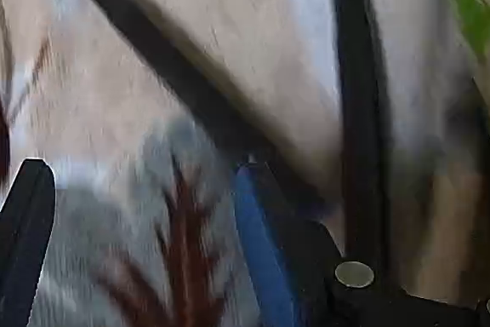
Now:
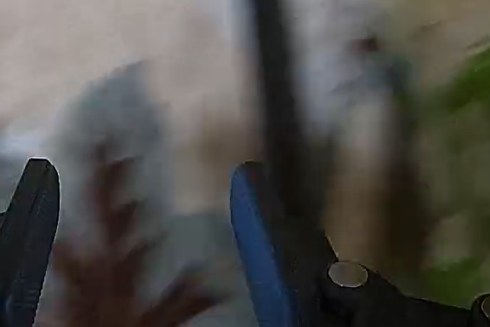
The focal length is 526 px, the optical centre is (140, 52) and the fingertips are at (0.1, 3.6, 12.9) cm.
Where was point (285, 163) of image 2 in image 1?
[370, 220]
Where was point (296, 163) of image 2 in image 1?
[380, 224]
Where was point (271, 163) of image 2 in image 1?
[346, 214]
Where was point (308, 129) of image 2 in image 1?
[393, 189]
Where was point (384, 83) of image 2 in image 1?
[479, 156]
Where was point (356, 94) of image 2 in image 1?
[447, 162]
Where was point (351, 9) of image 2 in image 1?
[453, 78]
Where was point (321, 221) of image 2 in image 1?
[398, 273]
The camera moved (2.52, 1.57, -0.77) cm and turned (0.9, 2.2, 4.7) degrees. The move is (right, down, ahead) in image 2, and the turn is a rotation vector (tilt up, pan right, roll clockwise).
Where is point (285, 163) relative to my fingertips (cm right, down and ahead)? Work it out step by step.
In image 1: (370, 220)
Lens distortion: too large to triangulate
Depth by eye: about 15.1 cm
Right of the camera: about 4.3 cm
Down from the camera: about 3.3 cm
Offset = (right, down, depth) - fingertips = (4.3, 3.3, 15.1) - (0.1, 3.6, 12.9) = (4.2, -0.3, 2.2) cm
If I closed now, would that point be between the fingertips? no
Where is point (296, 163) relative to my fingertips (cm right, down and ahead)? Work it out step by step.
In image 1: (380, 224)
Lens distortion: too large to triangulate
Depth by eye: about 14.9 cm
Right of the camera: about 4.6 cm
Down from the camera: about 3.3 cm
Offset = (right, down, depth) - fingertips = (4.6, 3.3, 14.9) - (0.1, 3.6, 12.9) = (4.5, -0.3, 2.0) cm
If I closed now, would that point be between the fingertips? no
